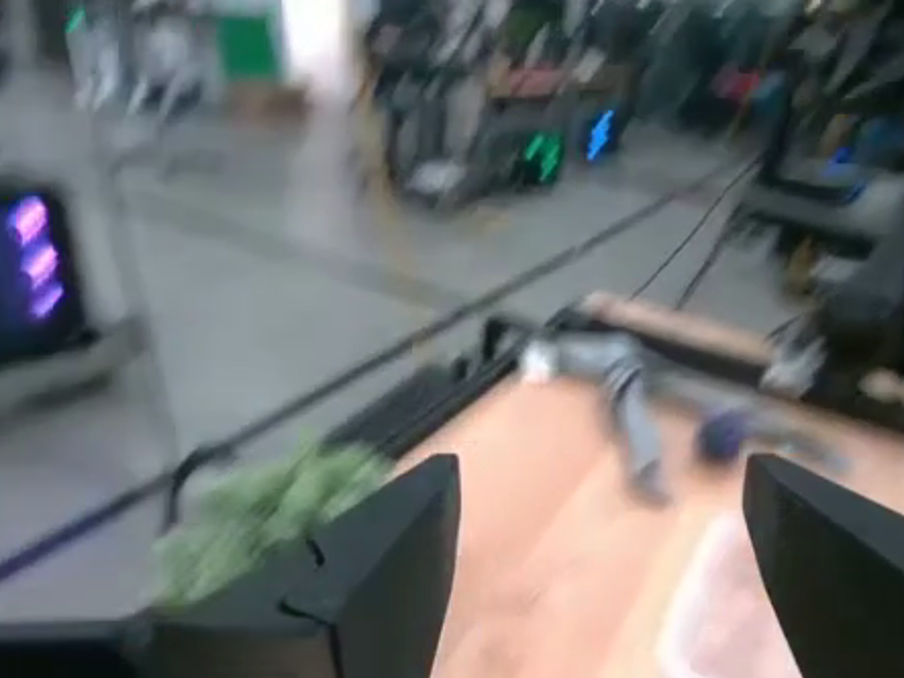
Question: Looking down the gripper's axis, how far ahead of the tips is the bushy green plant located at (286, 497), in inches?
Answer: Close to 8.4 in.

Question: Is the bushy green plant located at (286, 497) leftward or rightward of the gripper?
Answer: The bushy green plant located at (286, 497)? left.

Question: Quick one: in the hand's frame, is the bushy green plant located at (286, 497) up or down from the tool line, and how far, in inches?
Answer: You'd move 5.0 in down.

